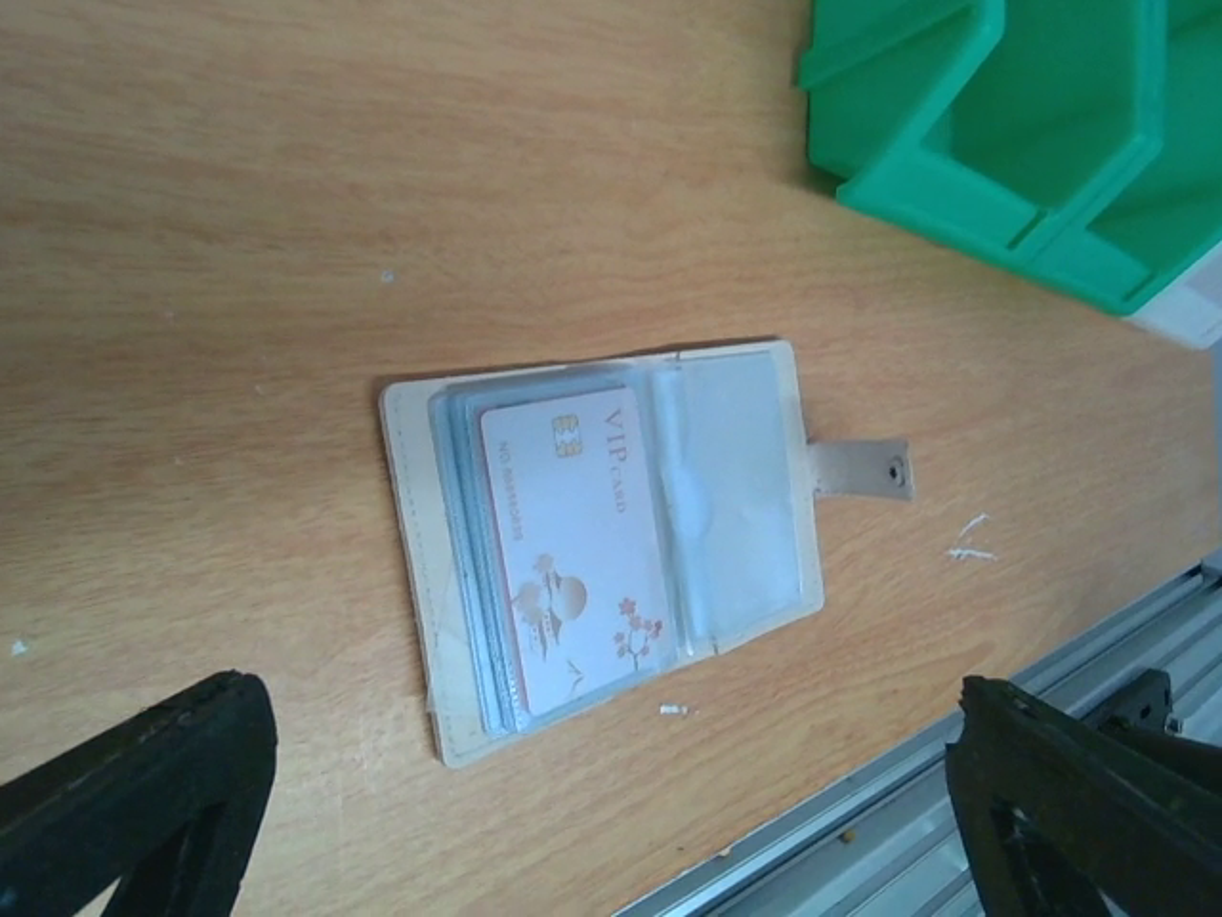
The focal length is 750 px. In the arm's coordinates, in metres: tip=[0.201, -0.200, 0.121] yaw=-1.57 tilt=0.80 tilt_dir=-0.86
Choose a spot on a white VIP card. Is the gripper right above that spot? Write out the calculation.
White VIP card: pixel (592, 625)
Going straight down, the gripper lands at: (330, 598)
Gap right in the picture ≈ 0.072 m
Gap up in the picture ≈ -0.012 m
Picture right, in the arm's axes = (cos(yaw), sin(yaw)) = (cos(-1.57), sin(-1.57)) = (0.001, -1.000)
Picture up, in the arm's axes = (-sin(yaw), cos(yaw)) = (1.000, 0.001)
Move = gap right * picture right + gap up * picture up = 0.072 * (0.001, -1.000) + (-0.012) * (1.000, 0.001) = (-0.012, -0.072) m
New position = tip + move = (0.201, -0.200) + (-0.012, -0.072) = (0.189, -0.272) m
Length of the move = sqrt((-0.012)^2 + (-0.072)^2) = 0.073 m
Lined up (within 0.02 m)? 0.073 >= 0.02, so no
